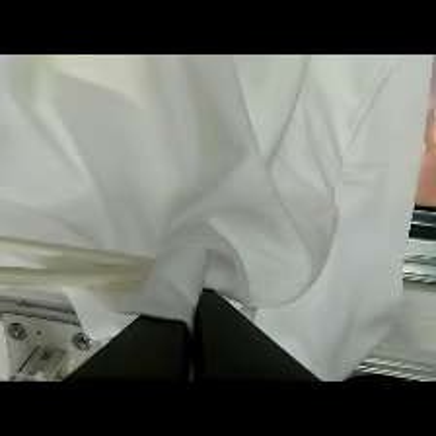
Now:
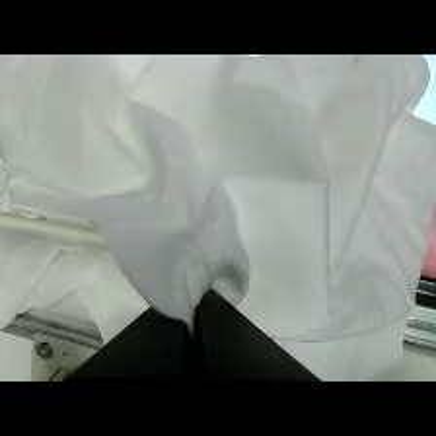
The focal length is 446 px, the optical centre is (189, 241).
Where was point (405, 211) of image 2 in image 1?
[395, 130]
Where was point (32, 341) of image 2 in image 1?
[1, 321]
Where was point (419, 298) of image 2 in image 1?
[417, 230]
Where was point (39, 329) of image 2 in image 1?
[9, 310]
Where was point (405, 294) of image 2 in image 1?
[401, 228]
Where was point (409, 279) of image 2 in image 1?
[404, 209]
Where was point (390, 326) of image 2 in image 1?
[386, 264]
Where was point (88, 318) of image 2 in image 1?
[58, 292]
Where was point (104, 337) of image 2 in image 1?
[77, 310]
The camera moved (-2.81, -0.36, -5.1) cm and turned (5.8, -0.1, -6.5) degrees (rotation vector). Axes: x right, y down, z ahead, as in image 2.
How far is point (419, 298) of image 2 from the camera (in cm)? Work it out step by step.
Same point in image 1: (417, 230)
Lens distortion: small
Corrected for the turn = (417, 230) rotated by (-5.8, 0.1, 6.5) degrees = (416, 301)
Parallax in x = 416 − 419 = -3 px, too small to triangulate
Depth ≈ 40.1 cm
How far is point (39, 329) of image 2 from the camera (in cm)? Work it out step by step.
Same point in image 1: (9, 310)
Lens distortion: small
Corrected for the turn = (9, 310) rotated by (-5.8, 0.1, 6.5) degrees = (-3, 336)
Parallax in x = -3 − 39 = -42 px
Pixels from centre = -3 − 189 = -192 px
Depth = (focal length × move right − pixels from centre × move ahead) / parallax = (446 × (-2.81) − (-192) × (-5.1)) / (-42) = (-1253.26 − 979.2) / (-42) = -2232.46 / (-42) = 53.2 cm
